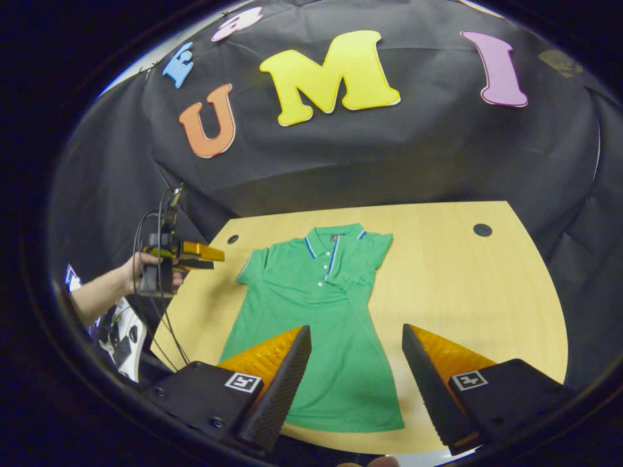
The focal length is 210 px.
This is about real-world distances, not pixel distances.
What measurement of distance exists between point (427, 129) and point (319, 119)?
11.34 inches

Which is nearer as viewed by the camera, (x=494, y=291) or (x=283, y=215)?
(x=494, y=291)

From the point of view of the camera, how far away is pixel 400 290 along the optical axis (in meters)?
0.38

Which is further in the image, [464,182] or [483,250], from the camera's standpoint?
[464,182]

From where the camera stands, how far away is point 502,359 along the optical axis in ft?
0.56

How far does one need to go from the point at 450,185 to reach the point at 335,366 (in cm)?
60.5

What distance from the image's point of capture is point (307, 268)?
51.7 centimetres

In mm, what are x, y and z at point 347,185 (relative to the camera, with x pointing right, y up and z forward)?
(108, 168, 625)

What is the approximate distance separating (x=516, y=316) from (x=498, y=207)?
1.351 ft

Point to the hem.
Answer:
(350, 426)

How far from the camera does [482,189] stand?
465 millimetres

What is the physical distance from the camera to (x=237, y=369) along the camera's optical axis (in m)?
0.08

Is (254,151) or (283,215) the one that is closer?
(254,151)

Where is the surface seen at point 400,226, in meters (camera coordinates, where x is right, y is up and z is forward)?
(0.240, 0.022, 0.534)

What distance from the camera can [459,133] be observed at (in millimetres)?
378

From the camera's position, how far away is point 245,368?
8.6 centimetres

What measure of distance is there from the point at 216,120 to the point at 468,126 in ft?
2.57

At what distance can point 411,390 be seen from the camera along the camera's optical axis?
0.21 metres
